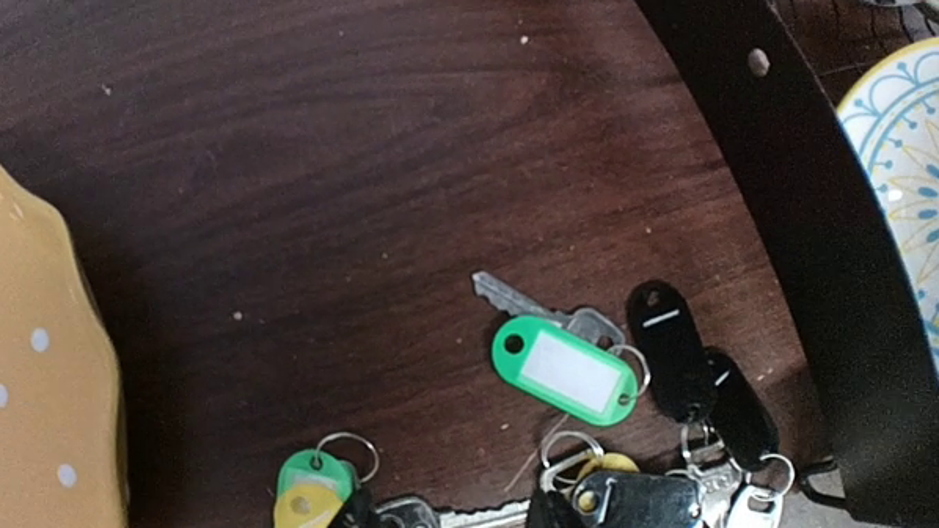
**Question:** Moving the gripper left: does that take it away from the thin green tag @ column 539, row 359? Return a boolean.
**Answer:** true

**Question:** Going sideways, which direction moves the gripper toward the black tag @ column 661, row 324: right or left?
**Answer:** right

